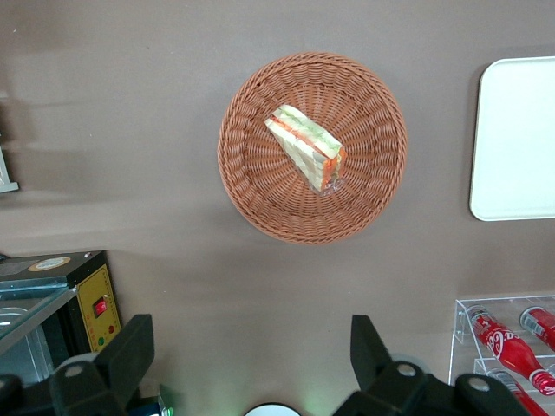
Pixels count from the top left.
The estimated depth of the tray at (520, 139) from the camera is 22 in.
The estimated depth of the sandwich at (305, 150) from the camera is 18 in.
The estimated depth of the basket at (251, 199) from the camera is 22 in.
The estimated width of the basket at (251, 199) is 11 in.
